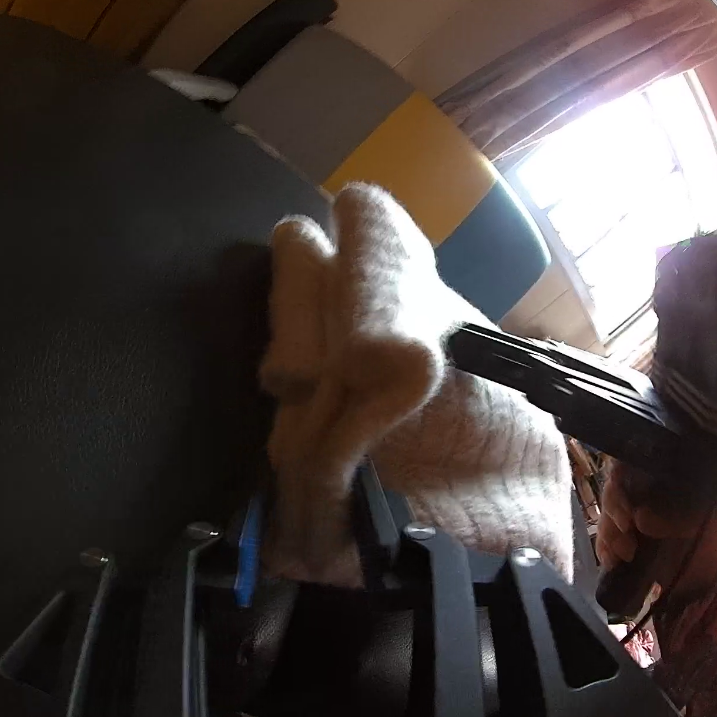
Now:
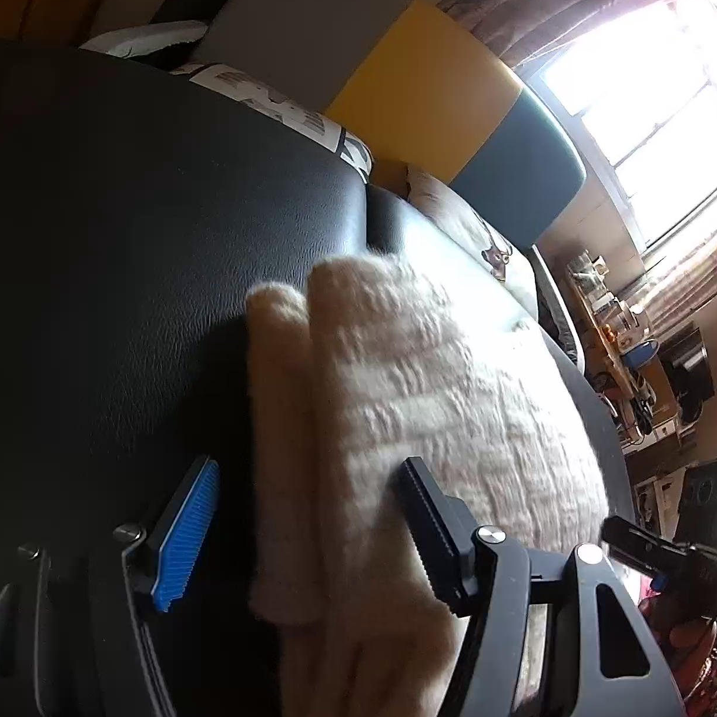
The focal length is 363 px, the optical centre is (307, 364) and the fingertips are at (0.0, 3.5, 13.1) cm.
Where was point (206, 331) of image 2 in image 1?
[226, 248]
